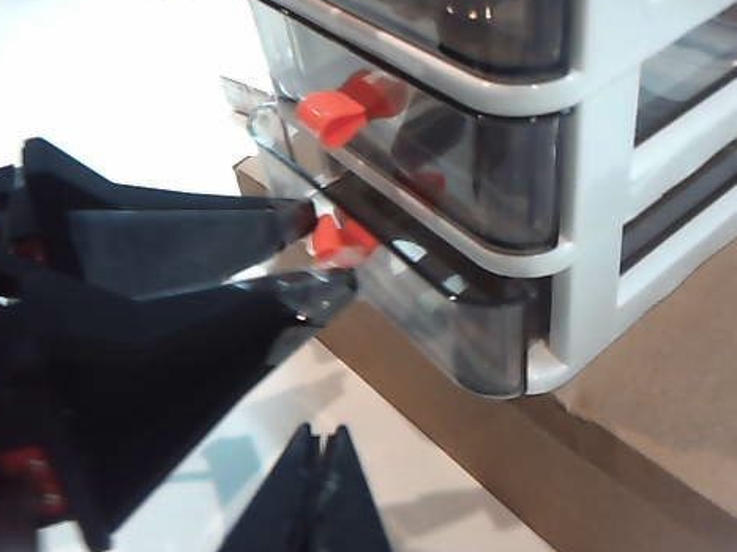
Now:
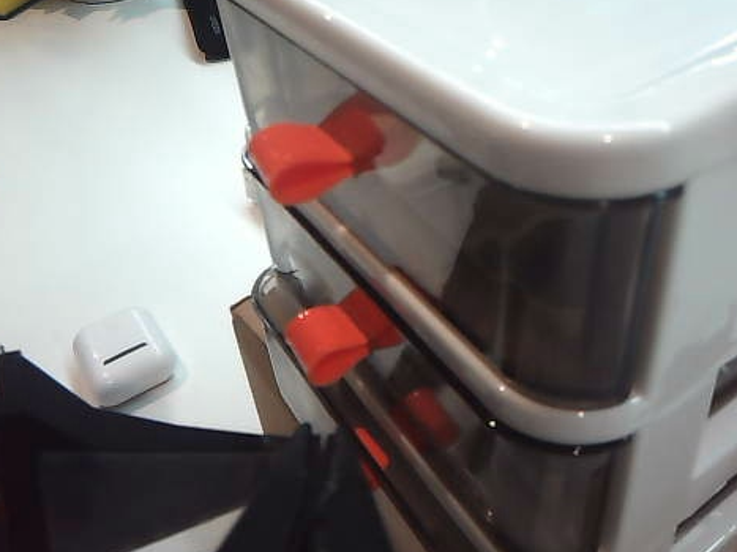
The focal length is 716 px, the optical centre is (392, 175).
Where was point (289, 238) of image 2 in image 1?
[286, 52]
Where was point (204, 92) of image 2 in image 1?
[169, 15]
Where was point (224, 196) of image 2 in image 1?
[202, 106]
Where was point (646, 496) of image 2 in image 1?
[592, 175]
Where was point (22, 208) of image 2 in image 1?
[7, 135]
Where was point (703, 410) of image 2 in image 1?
[630, 102]
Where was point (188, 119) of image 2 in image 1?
[156, 43]
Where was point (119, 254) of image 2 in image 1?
[109, 164]
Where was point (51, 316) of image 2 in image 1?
hidden
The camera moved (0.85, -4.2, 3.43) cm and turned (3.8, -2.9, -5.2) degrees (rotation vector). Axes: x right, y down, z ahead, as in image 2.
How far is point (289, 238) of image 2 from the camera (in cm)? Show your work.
In image 1: (286, 52)
Lens distortion: small
Corrected for the turn = (286, 52) rotated by (-3.8, 2.9, 5.2) degrees = (333, 94)
Parallax in y = 94 − 238 = -144 px
Pixels from centre = 94 − 175 = -81 px
Depth = (focal length × move down − pixels from centre × move ahead) / parallax = (716 × (-4.2) − (-81) × 3.43) / (-144) = (-3007.2 − (-277.83)) / (-144) = -2729.37 / (-144) = 19.0 cm
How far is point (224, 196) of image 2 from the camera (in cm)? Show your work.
In image 1: (202, 106)
Lens distortion: small
Corrected for the turn = (202, 106) rotated by (-3.8, 2.9, 5.2) degrees = (246, 139)
Parallax in y = 139 − 196 = -57 px
Pixels from centre = 139 − 175 = -36 px
Depth = (focal length × move down − pixels from centre × move ahead) / parallax = (716 × (-4.2) − (-36) × 3.43) / (-57) = (-3007.2 − (-123.48)) / (-57) = -2883.72 / (-57) = 50.6 cm
